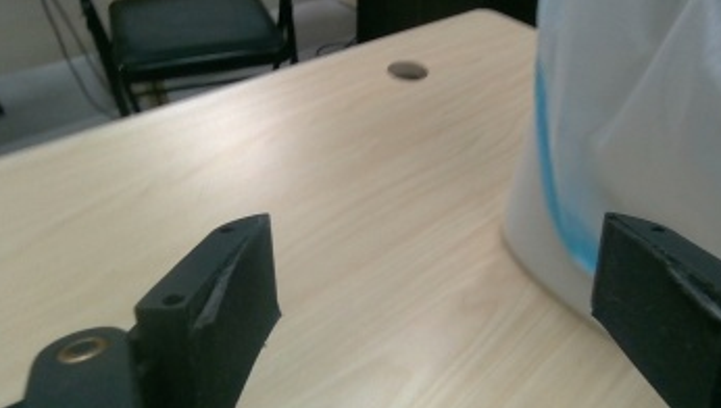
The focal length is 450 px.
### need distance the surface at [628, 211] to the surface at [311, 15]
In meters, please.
About 1.881 meters, straight-line.

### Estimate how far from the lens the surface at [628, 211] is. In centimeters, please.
22.2 centimeters, roughly.

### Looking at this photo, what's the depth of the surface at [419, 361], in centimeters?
Roughly 27.6 centimeters.

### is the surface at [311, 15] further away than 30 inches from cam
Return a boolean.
True

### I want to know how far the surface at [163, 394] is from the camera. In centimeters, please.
Its depth is about 6.8 centimeters.

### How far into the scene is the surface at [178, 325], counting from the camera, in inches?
Roughly 2.6 inches from the viewpoint.

